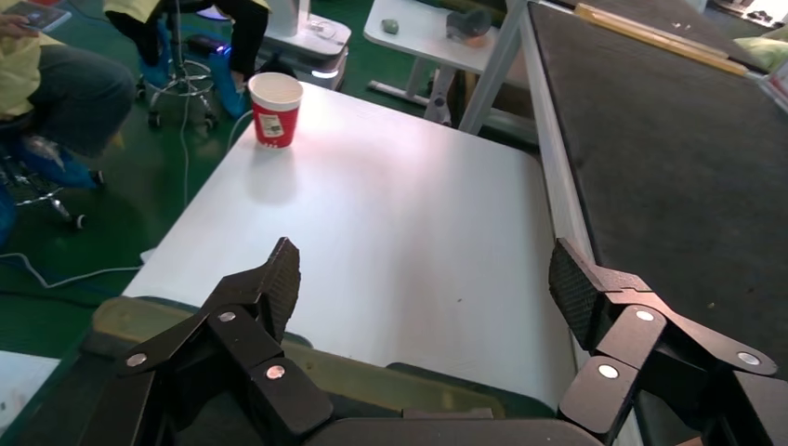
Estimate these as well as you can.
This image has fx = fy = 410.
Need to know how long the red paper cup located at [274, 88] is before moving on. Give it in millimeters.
Approximately 127 mm

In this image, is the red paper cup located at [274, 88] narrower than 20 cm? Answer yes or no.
Yes

